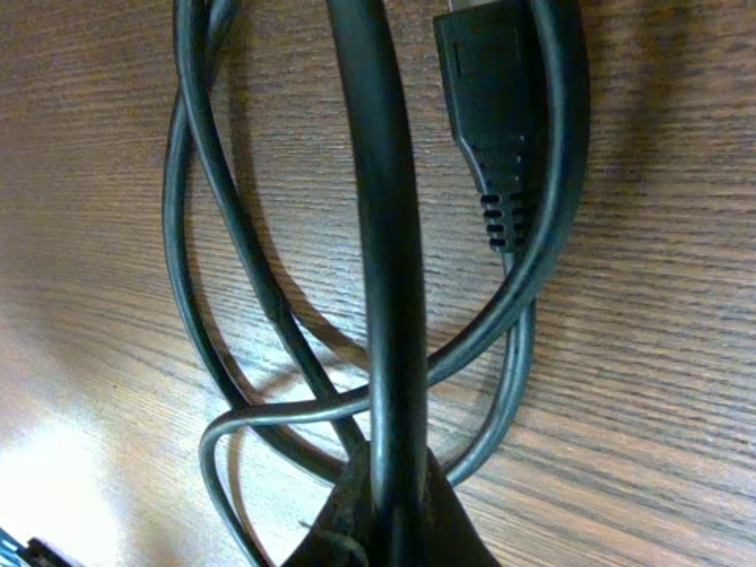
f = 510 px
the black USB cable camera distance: 7.8 centimetres
